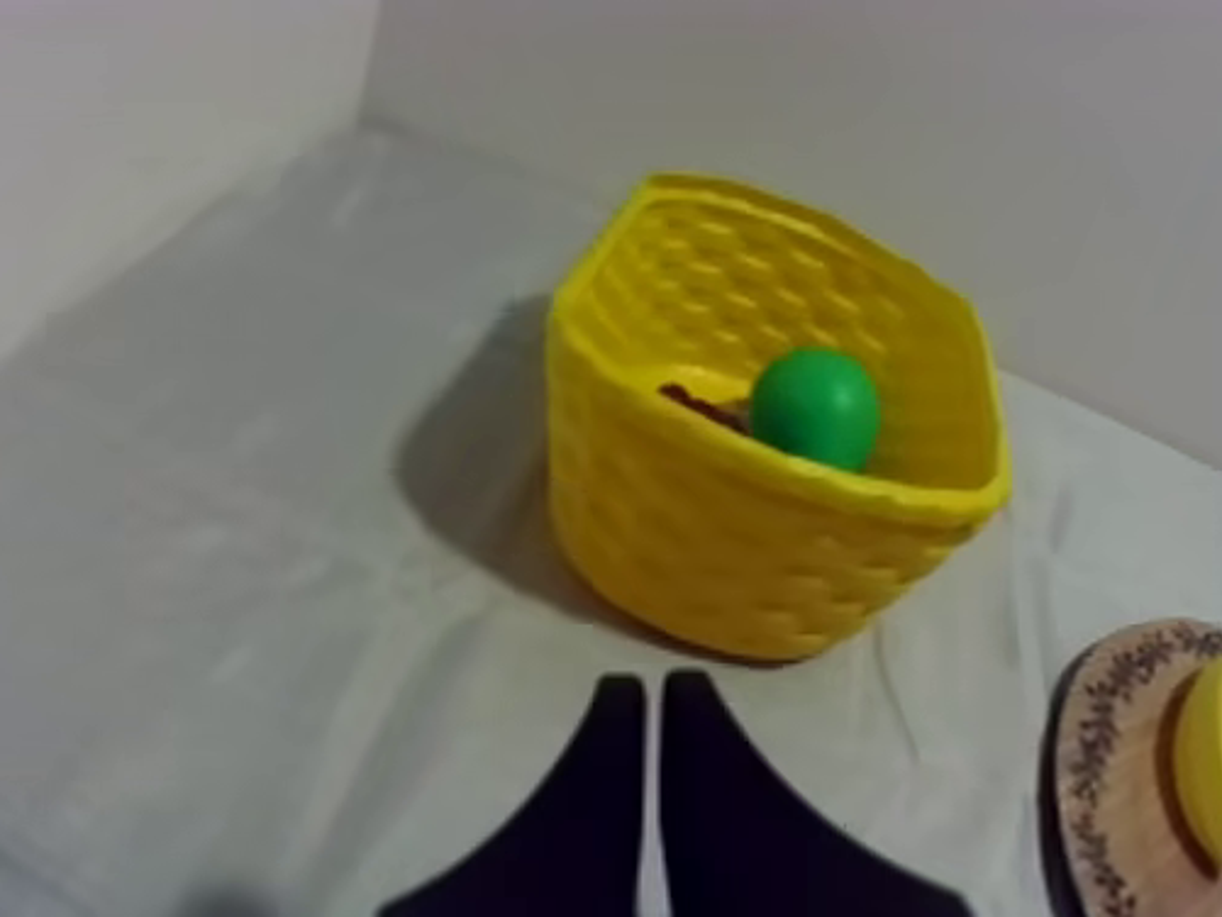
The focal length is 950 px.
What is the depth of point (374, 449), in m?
0.427
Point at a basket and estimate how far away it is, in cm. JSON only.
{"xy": [764, 476], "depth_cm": 31.1}
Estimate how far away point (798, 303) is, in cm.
52.5
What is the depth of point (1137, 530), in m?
0.555
